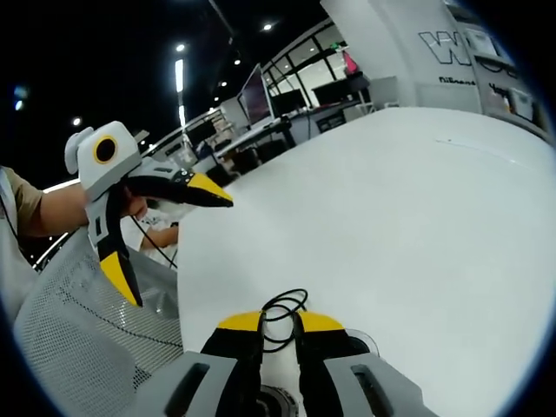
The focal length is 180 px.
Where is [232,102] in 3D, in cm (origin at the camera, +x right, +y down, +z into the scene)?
(-115.3, -281.1, 365.3)

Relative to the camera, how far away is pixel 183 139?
11.674ft

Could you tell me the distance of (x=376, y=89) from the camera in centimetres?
152.8

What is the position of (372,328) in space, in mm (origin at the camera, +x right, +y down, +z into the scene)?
(66, 78, 102)

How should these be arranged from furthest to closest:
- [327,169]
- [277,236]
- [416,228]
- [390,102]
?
[390,102] → [327,169] → [277,236] → [416,228]

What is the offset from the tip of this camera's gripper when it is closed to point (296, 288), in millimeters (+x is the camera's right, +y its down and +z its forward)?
(11, 1, 34)

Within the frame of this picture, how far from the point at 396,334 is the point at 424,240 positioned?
0.314 ft

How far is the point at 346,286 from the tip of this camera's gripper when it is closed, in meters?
0.055

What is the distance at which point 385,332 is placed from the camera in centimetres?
9.5

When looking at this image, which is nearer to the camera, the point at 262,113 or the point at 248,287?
the point at 248,287

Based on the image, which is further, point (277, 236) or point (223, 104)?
point (223, 104)

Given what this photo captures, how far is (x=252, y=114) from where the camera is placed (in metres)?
0.748

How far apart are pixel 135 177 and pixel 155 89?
11.348ft

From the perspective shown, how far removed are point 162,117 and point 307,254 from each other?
4575 millimetres

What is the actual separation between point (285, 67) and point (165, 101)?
2.580 metres

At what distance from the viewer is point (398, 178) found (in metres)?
0.228

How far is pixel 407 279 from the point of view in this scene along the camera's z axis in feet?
0.388

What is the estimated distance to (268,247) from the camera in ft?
0.745

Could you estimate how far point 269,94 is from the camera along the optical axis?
0.522m

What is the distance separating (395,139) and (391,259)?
1.197 ft

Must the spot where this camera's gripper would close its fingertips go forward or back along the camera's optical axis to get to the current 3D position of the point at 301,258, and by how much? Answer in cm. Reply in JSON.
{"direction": "forward", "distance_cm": 6.4}

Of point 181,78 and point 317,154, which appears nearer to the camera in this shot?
point 317,154

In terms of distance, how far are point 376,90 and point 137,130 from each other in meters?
4.542

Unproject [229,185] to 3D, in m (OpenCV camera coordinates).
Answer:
(-0.157, -0.107, 0.546)

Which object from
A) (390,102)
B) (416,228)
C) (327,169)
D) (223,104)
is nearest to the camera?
(416,228)

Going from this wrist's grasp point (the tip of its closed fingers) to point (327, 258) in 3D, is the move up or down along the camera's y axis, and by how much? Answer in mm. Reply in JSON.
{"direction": "up", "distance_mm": 23}

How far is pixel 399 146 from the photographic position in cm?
31.5
